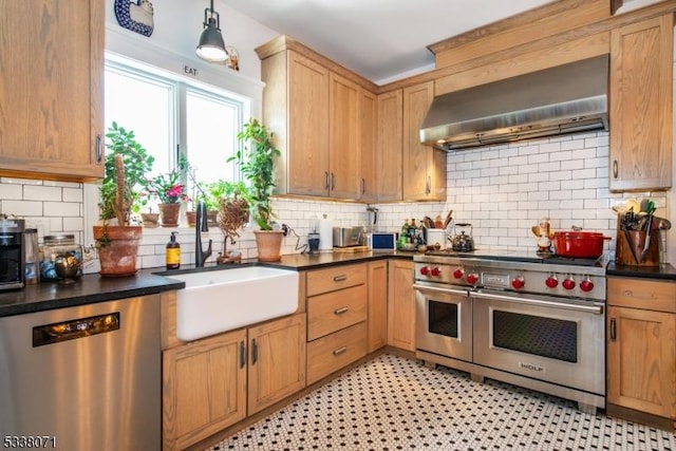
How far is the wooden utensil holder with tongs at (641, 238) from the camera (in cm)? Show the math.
Endpoints: (645, 215), (645, 267)
Physical span ≈ 32.8 cm
Span in the image = 267 − 215 = 52 px
Focal length ≈ 360 px
Distance from the camera = focal length × physical span / span in the image = 360 × 32.8 / 52 = 227.1 cm
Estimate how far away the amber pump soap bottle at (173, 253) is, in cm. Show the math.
Endpoints: (173, 231), (172, 269)
Physical span ≈ 23.0 cm
Span in the image = √((173 − 172)² + (269 − 231)²) = 38 px
Distance from the camera = focal length × physical span / span in the image = 360 × 23.0 / 38 = 217.9 cm
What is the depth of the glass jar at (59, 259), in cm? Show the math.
Endpoints: (64, 233), (64, 280)
Physical span ≈ 22.2 cm
Span in the image = 280 − 233 = 47 px
Distance from the camera = focal length × physical span / span in the image = 360 × 22.2 / 47 = 170.0 cm
